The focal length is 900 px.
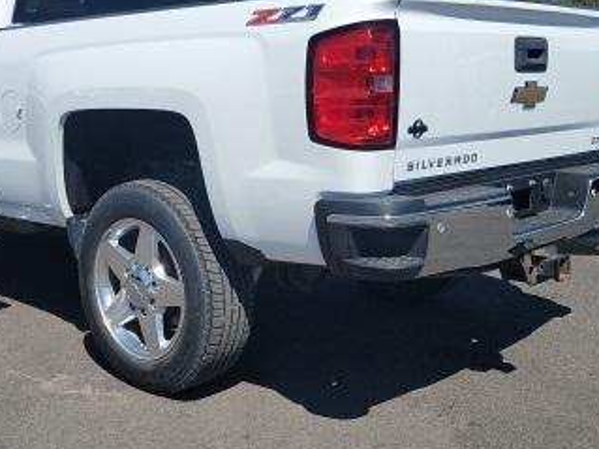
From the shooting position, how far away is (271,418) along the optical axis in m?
3.62

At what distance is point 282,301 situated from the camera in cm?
530

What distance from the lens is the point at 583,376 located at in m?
4.20

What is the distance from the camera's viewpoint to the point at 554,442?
3.51m

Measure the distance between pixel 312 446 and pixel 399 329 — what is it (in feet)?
4.88

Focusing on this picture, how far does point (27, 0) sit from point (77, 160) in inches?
42.2

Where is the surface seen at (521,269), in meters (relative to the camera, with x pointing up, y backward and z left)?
(-0.18, -3.81, -0.90)

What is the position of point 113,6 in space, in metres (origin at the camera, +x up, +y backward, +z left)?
(1.25, -5.01, 1.06)

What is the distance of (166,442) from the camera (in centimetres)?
338

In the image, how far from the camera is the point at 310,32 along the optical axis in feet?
9.93

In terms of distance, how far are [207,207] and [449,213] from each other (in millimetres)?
1035

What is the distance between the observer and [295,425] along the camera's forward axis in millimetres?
3563

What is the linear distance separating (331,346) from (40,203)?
5.19 feet

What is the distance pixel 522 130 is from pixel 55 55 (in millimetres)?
2046

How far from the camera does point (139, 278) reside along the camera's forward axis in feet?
12.4

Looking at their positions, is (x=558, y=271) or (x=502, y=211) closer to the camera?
(x=502, y=211)

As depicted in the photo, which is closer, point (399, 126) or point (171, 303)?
point (399, 126)

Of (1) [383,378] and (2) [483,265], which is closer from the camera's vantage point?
(2) [483,265]

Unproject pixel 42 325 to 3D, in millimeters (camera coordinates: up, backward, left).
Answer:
(-541, -4689, 1366)

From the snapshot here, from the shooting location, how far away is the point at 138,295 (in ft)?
12.5

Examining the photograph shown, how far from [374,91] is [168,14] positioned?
0.98 meters
